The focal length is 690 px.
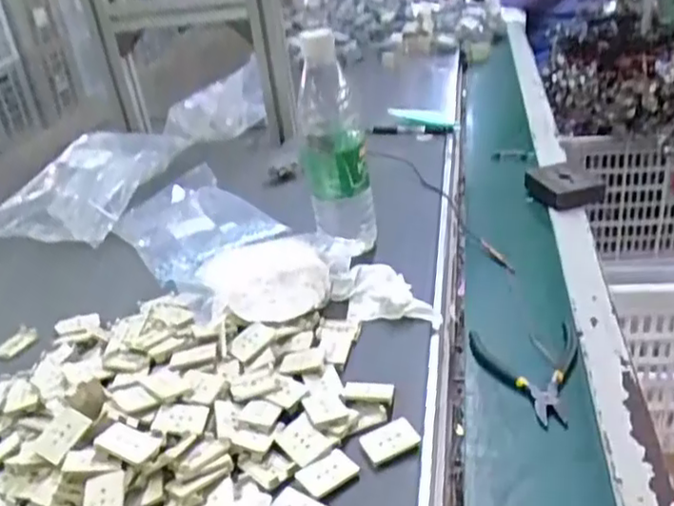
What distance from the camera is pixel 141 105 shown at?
1040mm

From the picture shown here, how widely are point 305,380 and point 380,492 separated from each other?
12.1cm

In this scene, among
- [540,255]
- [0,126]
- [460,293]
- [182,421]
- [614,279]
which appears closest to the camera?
[182,421]

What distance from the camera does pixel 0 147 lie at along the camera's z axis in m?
2.364

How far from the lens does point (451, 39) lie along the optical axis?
1345 mm

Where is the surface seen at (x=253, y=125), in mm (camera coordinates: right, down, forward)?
(-128, -197, 1057)

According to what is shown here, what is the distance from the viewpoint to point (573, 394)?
1.788ft

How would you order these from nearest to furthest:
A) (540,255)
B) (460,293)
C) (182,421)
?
(182,421)
(460,293)
(540,255)

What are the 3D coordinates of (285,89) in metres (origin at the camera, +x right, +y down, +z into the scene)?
(-0.073, -0.229, 0.961)

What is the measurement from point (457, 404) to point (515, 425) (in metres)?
0.062

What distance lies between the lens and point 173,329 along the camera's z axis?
1.969ft

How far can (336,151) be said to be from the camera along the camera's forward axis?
661 mm

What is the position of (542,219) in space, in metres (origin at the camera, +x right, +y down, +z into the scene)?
(0.252, -0.041, 0.841)

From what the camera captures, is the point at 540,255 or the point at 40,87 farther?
the point at 40,87

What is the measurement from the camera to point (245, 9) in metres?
0.922

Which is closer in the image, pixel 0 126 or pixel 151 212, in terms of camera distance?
pixel 151 212

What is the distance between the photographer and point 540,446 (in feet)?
1.676

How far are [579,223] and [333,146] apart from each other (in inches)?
12.77

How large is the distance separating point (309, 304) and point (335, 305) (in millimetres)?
27

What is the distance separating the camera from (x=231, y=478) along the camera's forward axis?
1.521 feet

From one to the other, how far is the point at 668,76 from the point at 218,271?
4.317 ft

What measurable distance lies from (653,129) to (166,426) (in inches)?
52.49

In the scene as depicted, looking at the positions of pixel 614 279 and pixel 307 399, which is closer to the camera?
pixel 307 399
